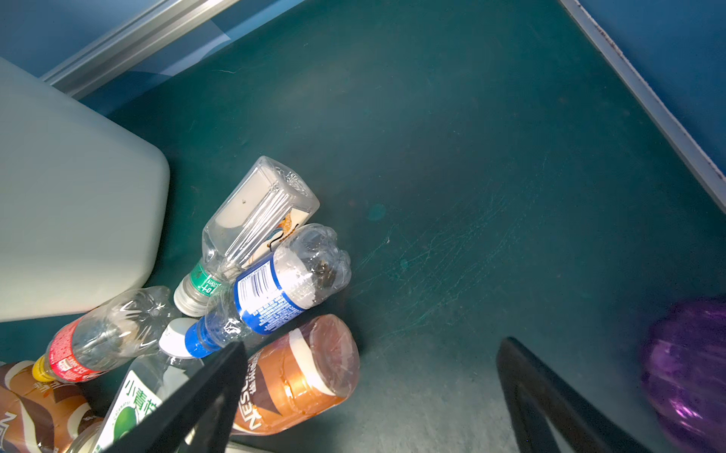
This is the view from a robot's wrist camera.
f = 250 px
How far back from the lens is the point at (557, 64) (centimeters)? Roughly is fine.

around 24 centimeters

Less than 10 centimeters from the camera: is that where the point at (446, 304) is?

nope

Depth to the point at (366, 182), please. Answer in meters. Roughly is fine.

around 0.26 meters

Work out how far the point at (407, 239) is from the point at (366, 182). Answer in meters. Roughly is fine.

around 0.07 meters

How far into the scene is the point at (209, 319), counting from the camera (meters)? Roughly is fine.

around 0.21 meters

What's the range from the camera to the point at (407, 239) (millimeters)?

around 235 millimeters

